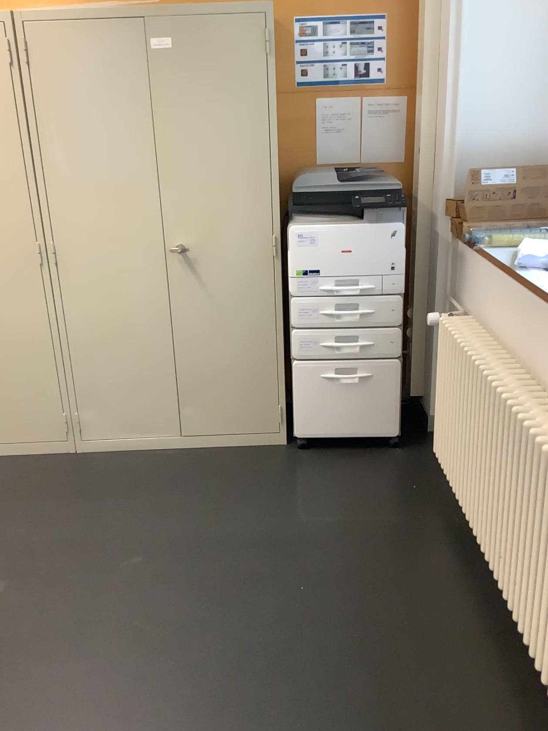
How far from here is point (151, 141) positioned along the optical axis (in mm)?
2830

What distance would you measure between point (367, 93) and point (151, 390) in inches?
67.6

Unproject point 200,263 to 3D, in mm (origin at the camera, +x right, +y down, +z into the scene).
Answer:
(-318, -445, 3010)

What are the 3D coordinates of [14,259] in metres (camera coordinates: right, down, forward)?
(-1.12, -0.46, 3.00)

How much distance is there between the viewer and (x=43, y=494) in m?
2.96

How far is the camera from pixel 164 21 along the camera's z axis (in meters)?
2.67

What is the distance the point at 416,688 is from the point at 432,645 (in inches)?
6.8

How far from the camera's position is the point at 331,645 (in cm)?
206

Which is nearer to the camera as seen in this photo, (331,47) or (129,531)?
(129,531)

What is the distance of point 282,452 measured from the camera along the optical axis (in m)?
3.23

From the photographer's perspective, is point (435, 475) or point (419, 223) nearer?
point (435, 475)

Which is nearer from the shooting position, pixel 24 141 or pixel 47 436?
pixel 24 141

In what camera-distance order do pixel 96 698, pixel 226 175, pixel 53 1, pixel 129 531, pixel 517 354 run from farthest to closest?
1. pixel 53 1
2. pixel 226 175
3. pixel 129 531
4. pixel 517 354
5. pixel 96 698

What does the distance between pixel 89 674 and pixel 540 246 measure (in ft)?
6.71

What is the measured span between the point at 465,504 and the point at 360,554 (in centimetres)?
41

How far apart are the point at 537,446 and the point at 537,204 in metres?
1.48

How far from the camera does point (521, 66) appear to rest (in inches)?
111

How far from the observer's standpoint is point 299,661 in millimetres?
2009

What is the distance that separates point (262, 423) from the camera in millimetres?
3289

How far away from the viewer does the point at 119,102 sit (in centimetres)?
277

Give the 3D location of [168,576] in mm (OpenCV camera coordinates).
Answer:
(-361, 721, 2401)

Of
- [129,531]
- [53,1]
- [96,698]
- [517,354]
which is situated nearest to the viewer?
[96,698]

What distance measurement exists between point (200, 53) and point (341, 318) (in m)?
1.22
